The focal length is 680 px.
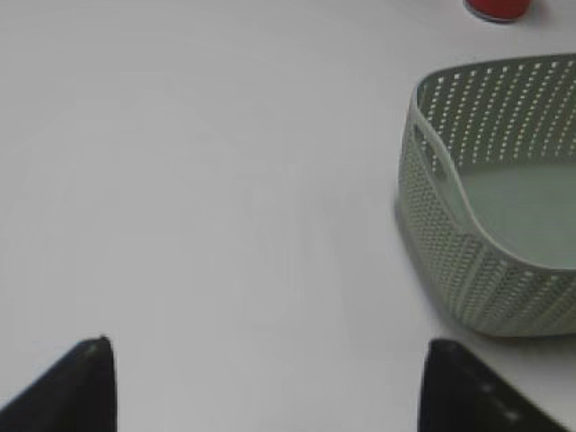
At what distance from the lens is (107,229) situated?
424 millimetres

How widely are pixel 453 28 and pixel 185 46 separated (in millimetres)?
231

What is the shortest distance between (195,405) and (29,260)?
0.138 metres

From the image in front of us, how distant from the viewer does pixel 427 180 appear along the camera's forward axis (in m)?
0.375

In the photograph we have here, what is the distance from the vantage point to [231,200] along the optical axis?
0.448 meters

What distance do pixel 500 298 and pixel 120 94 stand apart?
313 mm

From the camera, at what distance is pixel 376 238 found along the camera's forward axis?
0.438m

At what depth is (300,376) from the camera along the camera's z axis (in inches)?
14.68

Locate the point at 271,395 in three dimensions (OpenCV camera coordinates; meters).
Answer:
(-0.009, 0.096, 0.365)

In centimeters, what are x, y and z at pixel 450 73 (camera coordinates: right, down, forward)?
(10.0, -8.8, 42.3)

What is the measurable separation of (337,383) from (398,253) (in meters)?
0.099

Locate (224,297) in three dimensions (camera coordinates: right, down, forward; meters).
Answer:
(-0.038, 0.048, 0.400)

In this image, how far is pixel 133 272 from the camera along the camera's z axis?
40.6cm

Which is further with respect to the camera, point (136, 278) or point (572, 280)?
point (136, 278)

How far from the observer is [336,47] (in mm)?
564

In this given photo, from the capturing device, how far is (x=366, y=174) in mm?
473

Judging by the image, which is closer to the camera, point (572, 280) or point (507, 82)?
point (572, 280)

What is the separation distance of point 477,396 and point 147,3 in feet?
1.800

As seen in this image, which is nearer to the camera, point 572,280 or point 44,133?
point 572,280

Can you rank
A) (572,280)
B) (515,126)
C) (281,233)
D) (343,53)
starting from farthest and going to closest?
(343,53) → (515,126) → (281,233) → (572,280)

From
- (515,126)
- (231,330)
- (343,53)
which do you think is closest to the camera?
(231,330)

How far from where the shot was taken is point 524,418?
3.60 inches

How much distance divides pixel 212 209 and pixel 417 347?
6.12 inches
